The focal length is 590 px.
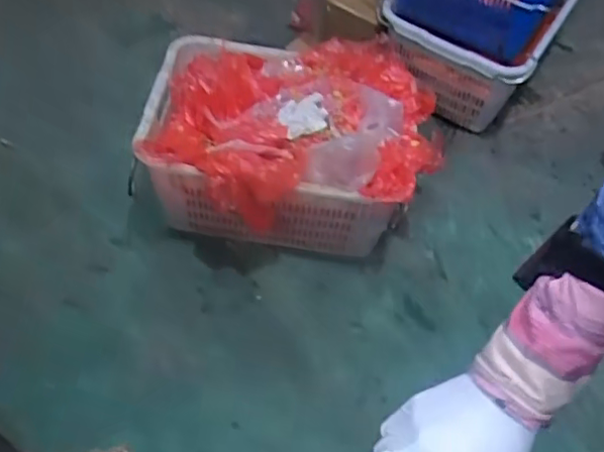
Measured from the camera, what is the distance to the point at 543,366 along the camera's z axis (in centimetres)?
39.7

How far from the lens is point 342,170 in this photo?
3.928 ft

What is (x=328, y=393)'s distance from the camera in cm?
124.2

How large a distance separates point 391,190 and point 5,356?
82.6 cm

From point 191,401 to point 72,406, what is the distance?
0.232m

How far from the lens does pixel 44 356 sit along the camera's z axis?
1.188 metres

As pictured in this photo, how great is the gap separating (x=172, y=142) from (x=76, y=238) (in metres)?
0.434

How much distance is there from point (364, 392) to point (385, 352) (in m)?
0.105

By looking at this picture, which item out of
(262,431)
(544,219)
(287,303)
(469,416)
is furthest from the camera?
(544,219)

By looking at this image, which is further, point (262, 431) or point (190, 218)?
point (190, 218)

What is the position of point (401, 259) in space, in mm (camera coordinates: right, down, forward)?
(249, 85, 1489)

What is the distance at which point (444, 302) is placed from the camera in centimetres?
140.2

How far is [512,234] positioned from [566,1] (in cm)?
83.0

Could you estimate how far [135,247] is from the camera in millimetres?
1392

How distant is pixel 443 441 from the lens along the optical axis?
0.406 meters

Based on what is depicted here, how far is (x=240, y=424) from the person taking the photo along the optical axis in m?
1.188

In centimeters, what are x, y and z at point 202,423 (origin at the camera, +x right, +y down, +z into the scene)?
(-19.9, 39.4, 118.6)

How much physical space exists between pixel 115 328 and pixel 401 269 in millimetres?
685

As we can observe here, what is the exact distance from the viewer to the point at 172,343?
129.0cm

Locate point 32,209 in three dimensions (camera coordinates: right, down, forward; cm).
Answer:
(-66.1, -4.1, 145.7)

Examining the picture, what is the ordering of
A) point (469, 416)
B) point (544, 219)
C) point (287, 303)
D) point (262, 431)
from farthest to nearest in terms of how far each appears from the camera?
point (544, 219) > point (287, 303) > point (262, 431) > point (469, 416)

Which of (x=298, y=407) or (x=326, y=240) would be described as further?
(x=326, y=240)

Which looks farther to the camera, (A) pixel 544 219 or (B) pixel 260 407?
(A) pixel 544 219
